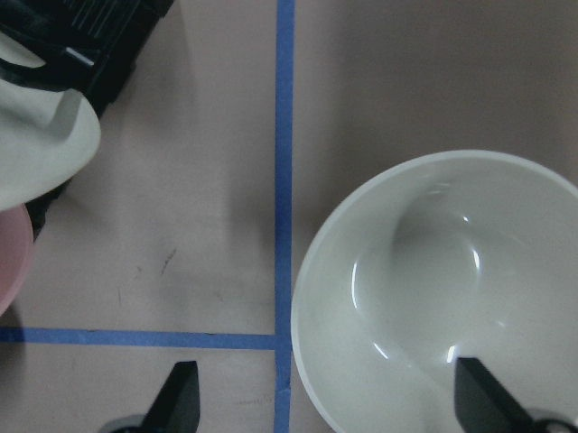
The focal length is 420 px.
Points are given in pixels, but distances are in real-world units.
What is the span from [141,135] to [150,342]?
13.7 centimetres

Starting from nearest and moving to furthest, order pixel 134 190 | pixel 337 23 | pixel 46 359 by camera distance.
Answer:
pixel 337 23 < pixel 134 190 < pixel 46 359

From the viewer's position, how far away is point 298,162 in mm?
259

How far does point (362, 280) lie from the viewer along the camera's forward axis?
0.883 ft

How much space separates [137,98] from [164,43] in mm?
36

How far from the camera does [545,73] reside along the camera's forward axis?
24.6 centimetres

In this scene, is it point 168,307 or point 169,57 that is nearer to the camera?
point 169,57

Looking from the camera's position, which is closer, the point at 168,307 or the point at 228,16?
the point at 228,16

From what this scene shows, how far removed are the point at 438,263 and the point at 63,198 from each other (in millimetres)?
239

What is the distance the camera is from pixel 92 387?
0.29 metres

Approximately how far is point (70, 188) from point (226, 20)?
0.14 metres

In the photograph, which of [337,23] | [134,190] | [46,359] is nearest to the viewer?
[337,23]

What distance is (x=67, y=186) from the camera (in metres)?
0.26

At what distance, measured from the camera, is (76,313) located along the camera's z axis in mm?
281

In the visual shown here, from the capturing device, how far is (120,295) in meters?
0.28

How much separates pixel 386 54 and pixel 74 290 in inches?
9.72

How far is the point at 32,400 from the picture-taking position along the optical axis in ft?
0.96

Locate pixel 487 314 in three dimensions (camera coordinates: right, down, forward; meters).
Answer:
(0.118, 0.062, 0.261)

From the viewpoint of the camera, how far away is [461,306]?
0.871 feet

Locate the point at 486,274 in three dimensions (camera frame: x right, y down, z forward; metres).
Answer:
(0.117, 0.037, 0.260)

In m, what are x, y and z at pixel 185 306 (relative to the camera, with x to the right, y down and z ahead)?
(-0.073, 0.060, 0.280)

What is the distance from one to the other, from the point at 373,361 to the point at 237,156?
152 millimetres

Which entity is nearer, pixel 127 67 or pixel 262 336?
pixel 127 67
